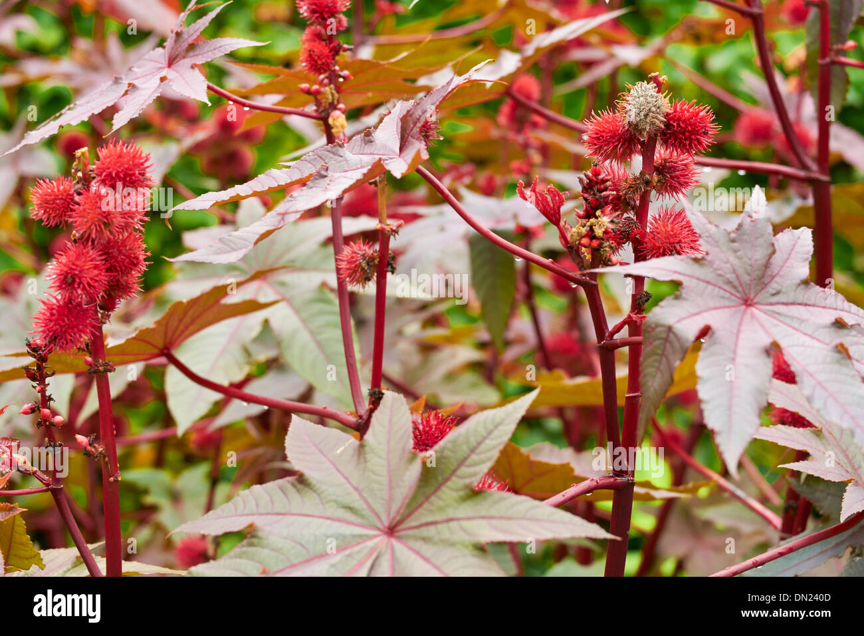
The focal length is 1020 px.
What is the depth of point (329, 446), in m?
0.44
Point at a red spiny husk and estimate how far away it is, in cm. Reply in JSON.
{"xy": [123, 267], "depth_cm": 44.5}
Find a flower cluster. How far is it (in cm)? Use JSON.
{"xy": [92, 241], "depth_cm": 44.5}
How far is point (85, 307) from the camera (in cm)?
43.9
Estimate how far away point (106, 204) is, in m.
0.44
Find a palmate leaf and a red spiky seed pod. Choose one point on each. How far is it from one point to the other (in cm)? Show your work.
Palmate leaf: pixel (385, 503), depth ≈ 42.1 cm
Red spiky seed pod: pixel (64, 322), depth ≈ 43.7 cm
Offset in the image plane ≈ 15.8 cm
Depth offset = 43.7 - 42.1 = 1.6 cm
Distance = sqrt(offset in the image plane^2 + depth offset^2) = sqrt(15.8^2 + 1.6^2) = 15.9 cm
